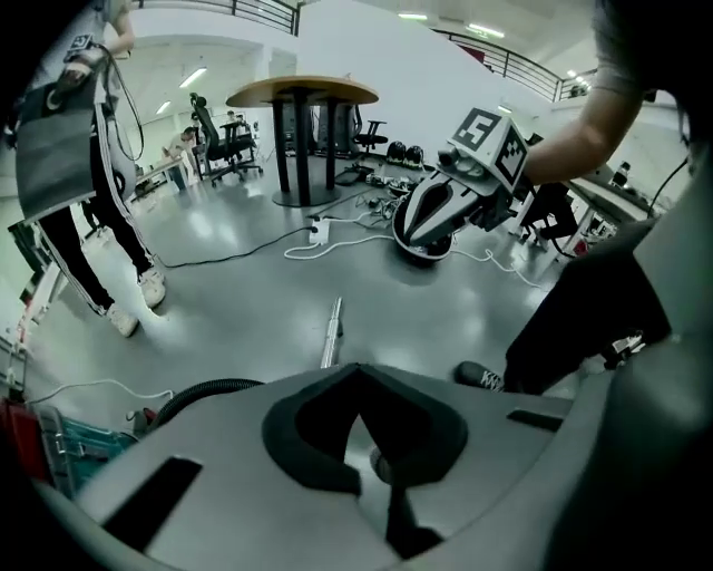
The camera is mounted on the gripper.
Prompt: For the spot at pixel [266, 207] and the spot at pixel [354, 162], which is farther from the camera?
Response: The spot at pixel [354, 162]

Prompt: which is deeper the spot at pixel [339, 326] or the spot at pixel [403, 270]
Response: The spot at pixel [403, 270]

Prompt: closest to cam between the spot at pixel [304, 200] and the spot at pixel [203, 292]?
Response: The spot at pixel [203, 292]

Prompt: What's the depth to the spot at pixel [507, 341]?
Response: 0.532m

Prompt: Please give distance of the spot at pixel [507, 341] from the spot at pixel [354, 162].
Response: 2.942m

